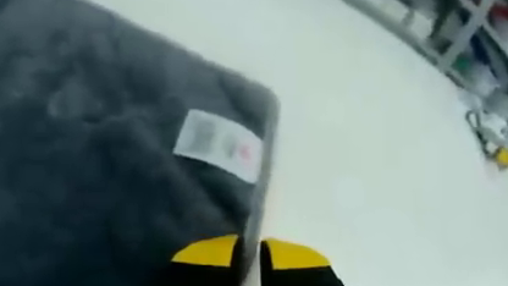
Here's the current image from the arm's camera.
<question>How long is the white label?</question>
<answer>0.051 m</answer>
